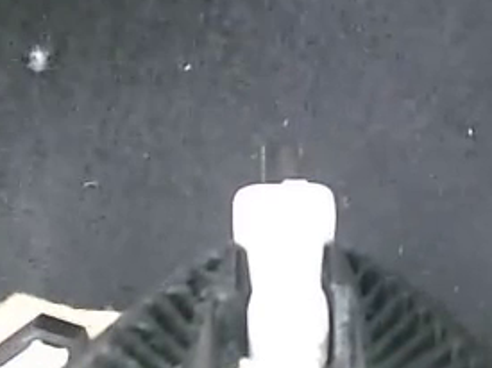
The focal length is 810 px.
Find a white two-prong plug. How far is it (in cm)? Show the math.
Position in the image: (285, 284)
Edges: (247, 338), (328, 338)
Size in pixels = 328 - 247 = 81 px
Actual size ≈ 1.2 cm
Depth = focal length · actual size / size in pixels = 810 · 1.2 / 81 = 12.0 cm
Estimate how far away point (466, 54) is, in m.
0.19
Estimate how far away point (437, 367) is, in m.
0.10
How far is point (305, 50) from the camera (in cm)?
19.1
